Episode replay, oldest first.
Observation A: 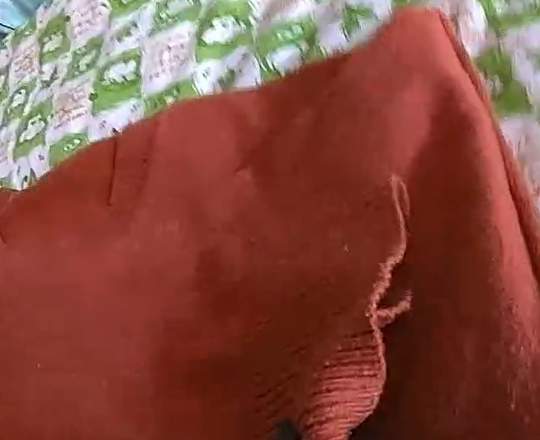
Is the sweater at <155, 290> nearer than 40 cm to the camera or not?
yes
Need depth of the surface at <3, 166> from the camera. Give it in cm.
34.6 cm
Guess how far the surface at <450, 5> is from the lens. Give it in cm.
21.6 cm
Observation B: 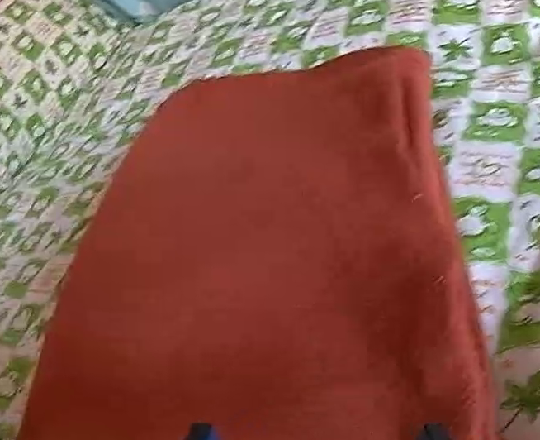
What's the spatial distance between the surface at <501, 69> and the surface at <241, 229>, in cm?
22.9 cm
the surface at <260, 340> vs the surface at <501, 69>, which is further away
the surface at <501, 69>
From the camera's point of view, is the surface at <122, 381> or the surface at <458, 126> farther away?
the surface at <458, 126>
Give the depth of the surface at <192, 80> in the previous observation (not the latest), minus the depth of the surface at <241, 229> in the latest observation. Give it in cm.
5.5 cm
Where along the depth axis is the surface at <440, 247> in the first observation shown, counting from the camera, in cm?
12.4 cm
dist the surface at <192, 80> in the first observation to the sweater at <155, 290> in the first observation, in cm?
15.1 cm
